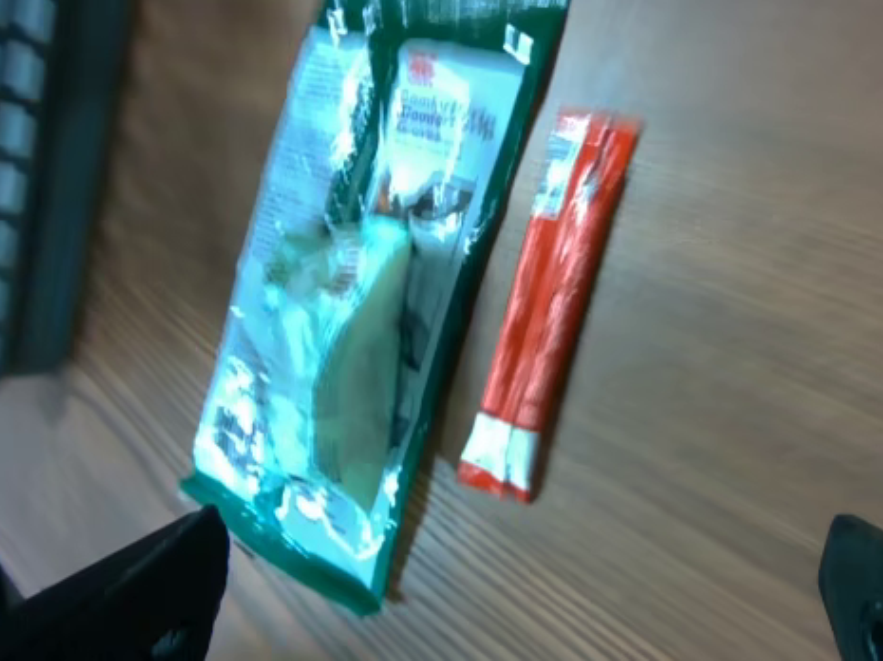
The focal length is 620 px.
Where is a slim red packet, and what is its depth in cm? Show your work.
Pixel: (591, 145)
Edges: (489, 491), (600, 115)
Apparent size = √((600 - 489)² + (491 - 115)²) = 392 px
Actual size ≈ 15.3 cm
Depth = focal length · actual size / apparent size = 620 · 15.3 / 392 = 24.2 cm
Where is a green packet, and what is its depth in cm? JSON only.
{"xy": [426, 54], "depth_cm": 26.9}
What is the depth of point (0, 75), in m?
0.359
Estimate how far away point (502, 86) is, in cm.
25.2
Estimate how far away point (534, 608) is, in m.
0.248
